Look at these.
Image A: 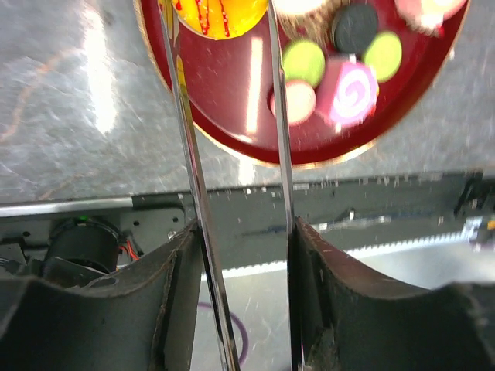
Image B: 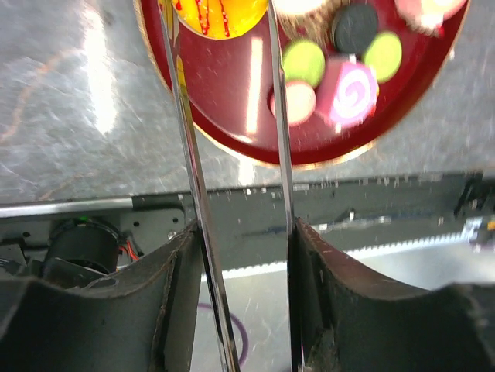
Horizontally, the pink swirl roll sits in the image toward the right.
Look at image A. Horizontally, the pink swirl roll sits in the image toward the right.
